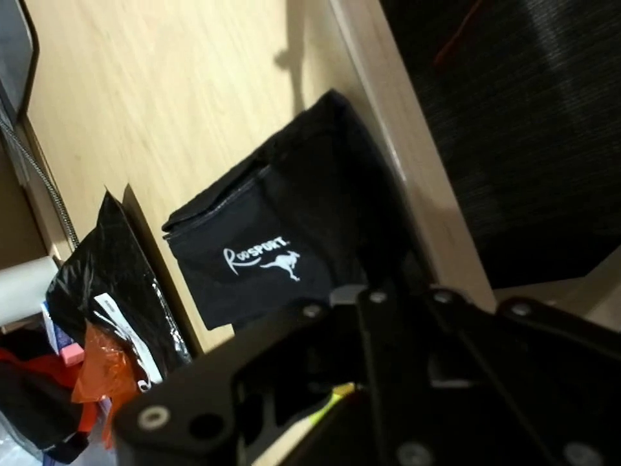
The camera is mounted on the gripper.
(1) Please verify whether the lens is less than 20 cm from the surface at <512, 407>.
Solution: yes
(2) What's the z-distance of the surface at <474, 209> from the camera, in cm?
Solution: Depth: 103.0 cm.
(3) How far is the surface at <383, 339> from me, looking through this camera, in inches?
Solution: Estimated at 4.1 in.
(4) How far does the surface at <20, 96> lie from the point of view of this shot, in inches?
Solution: The depth is 21.3 in.
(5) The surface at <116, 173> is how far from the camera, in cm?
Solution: Somewhere near 40.1 cm.
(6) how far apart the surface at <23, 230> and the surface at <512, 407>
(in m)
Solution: 0.689 m
